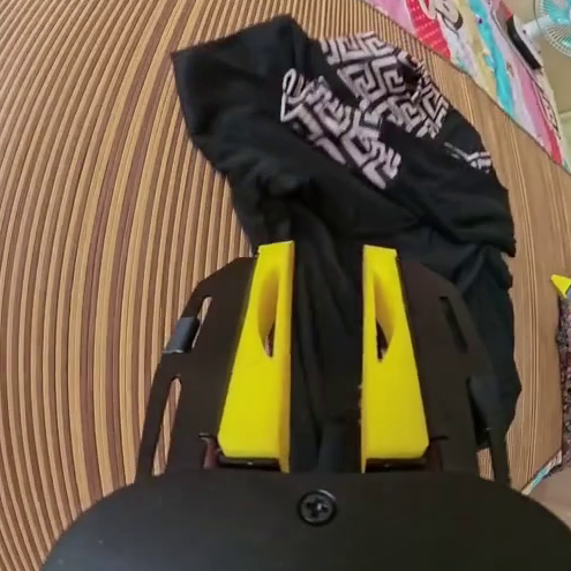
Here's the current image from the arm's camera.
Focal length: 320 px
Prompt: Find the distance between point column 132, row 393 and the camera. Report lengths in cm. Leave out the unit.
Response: 19.0

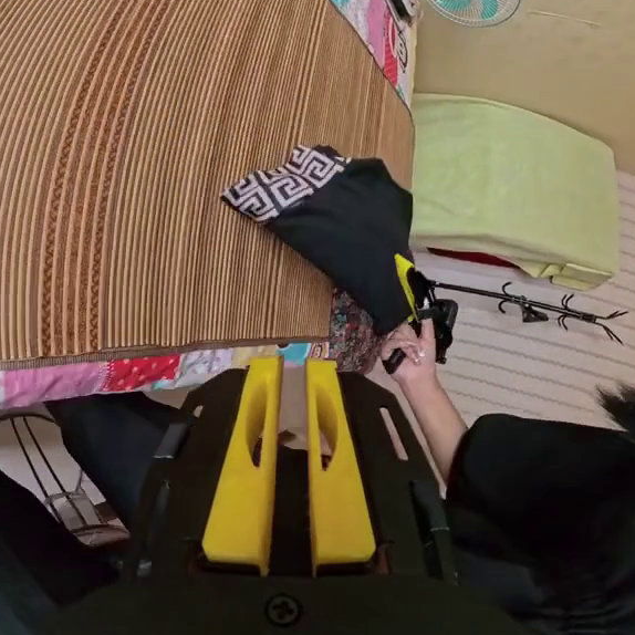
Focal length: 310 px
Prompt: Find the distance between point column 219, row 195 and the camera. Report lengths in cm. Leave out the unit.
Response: 38.8

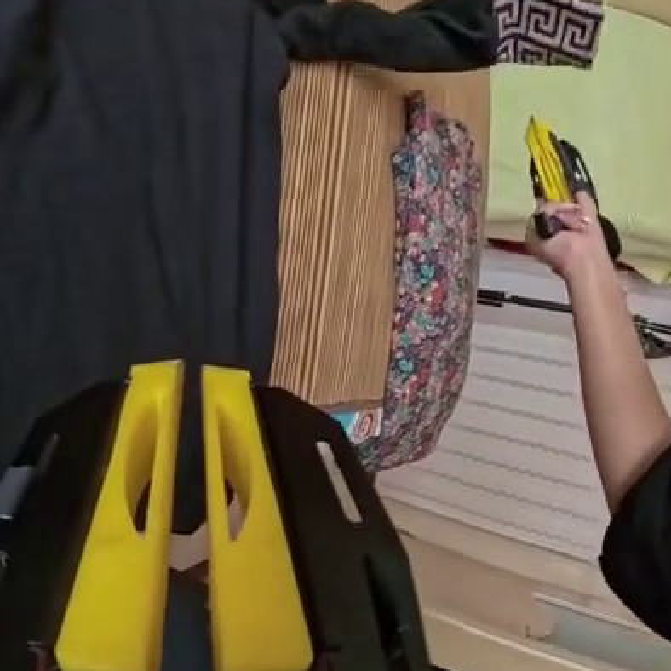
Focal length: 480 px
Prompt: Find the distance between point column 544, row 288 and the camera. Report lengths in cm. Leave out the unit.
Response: 204.2

